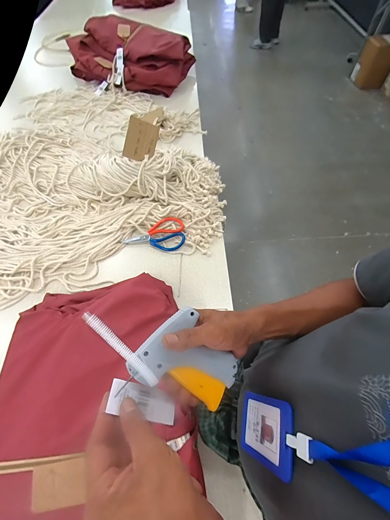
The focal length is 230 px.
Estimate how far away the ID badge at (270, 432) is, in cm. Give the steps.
Edges: (280, 400), (280, 479)
Real size ≈ 9.8 cm
Size in pixels = 479 - 400 = 79 px
Distance = focal length · real size / size in pixels = 230 · 9.8 / 79 = 28.5 cm
